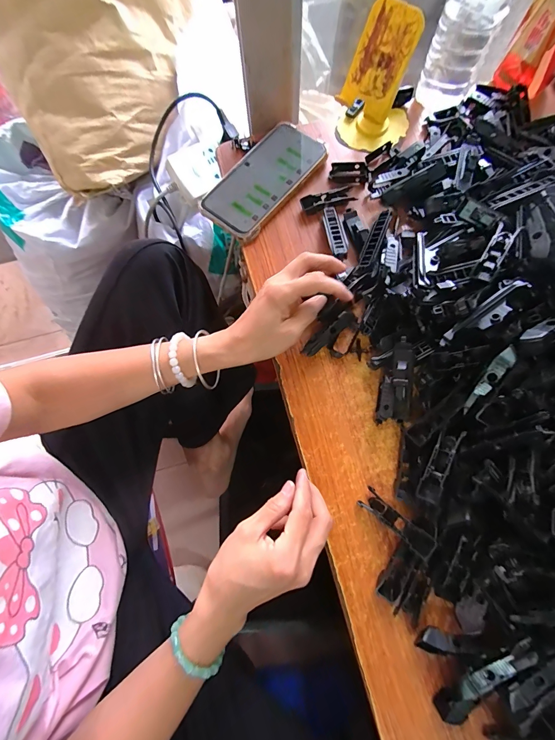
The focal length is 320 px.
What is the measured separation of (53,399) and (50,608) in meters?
0.171

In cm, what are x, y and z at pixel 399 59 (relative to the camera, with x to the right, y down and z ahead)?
(12.8, -32.5, 33.9)

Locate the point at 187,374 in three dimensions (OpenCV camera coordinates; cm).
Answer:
(-9.0, 0.4, 32.3)

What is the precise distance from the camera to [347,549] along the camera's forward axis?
0.294 metres

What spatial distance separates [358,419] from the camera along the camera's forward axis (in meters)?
0.327

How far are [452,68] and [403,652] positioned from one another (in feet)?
2.027

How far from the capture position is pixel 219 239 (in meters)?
0.556

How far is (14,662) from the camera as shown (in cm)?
20.7

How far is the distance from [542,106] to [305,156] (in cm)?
34.6

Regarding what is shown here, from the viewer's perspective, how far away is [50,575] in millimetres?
270

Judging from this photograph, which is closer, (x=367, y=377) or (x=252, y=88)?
(x=367, y=377)

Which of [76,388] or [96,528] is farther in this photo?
[96,528]

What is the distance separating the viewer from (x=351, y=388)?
1.100 ft

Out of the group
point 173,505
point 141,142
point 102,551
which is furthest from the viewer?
point 173,505

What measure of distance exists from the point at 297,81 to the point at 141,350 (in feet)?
1.349

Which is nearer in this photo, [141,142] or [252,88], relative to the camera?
[252,88]

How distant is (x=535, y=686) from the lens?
23.0cm

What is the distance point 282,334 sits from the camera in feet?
0.967

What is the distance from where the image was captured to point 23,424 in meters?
0.294

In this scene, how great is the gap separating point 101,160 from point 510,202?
1.891 ft

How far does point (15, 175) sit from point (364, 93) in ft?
2.027

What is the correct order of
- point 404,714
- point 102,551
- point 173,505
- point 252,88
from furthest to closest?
1. point 173,505
2. point 252,88
3. point 102,551
4. point 404,714

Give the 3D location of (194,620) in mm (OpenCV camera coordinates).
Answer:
(-65, 197, 254)
